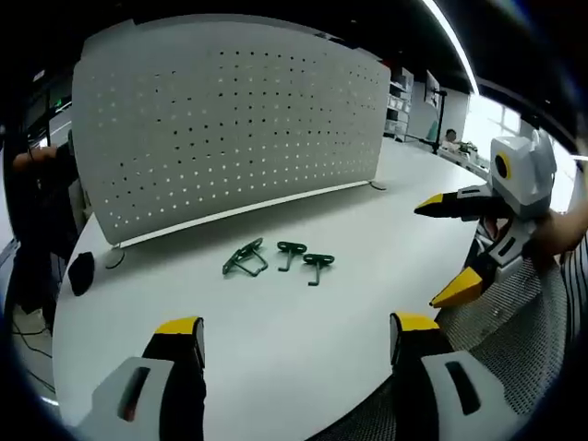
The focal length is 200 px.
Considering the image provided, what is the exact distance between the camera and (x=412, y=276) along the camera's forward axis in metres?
0.258

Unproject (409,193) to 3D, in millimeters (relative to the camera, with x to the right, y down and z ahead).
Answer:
(361, -88, 533)

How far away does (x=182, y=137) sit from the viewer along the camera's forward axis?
0.836 feet

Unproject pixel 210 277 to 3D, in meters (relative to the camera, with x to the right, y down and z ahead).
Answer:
(-0.115, 0.078, 0.246)

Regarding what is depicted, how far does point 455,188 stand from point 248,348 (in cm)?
97.4

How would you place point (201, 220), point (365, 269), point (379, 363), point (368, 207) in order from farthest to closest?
point (368, 207)
point (201, 220)
point (365, 269)
point (379, 363)

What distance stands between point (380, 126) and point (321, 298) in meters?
0.487

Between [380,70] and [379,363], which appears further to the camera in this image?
[380,70]

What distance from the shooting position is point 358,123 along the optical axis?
0.427m

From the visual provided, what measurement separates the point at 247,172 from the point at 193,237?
6.15 inches

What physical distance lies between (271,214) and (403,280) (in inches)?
10.63

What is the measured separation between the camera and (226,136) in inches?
11.64

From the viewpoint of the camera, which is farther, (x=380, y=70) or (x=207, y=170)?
(x=380, y=70)

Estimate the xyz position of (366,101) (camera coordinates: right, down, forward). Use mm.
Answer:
(183, -304, 403)

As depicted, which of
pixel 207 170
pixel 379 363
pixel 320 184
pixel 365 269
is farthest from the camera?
pixel 320 184

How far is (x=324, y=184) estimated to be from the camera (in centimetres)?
47.2

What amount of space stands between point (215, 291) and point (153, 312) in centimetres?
9.5

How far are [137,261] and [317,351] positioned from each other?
1.020ft

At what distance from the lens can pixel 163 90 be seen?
0.196 meters

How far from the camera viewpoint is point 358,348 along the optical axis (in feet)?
0.562

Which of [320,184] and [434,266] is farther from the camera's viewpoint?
[320,184]

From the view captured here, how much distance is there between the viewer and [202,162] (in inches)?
11.68

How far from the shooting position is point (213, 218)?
0.359 m
